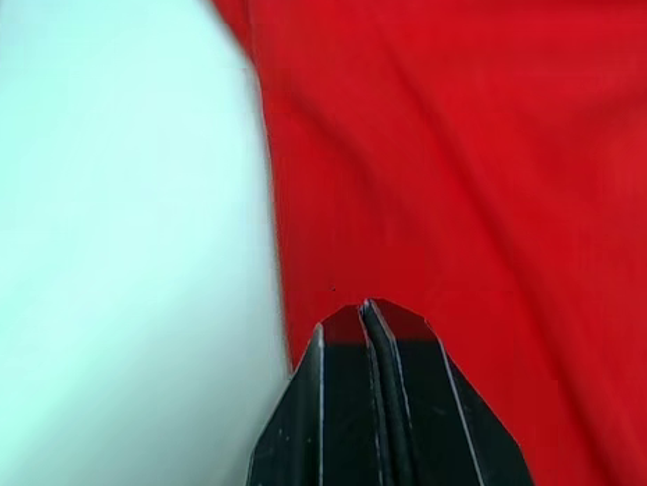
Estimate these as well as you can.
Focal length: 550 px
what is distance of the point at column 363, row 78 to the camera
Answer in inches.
I'd estimate 7 inches.
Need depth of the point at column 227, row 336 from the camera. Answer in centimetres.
Depth: 12 centimetres.
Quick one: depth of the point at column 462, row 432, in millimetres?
62 millimetres or so.
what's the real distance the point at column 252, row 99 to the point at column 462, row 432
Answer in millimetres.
Straight line: 135 millimetres.
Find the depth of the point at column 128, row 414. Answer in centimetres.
Somewhere near 11 centimetres.
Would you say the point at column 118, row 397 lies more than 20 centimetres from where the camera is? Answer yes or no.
no
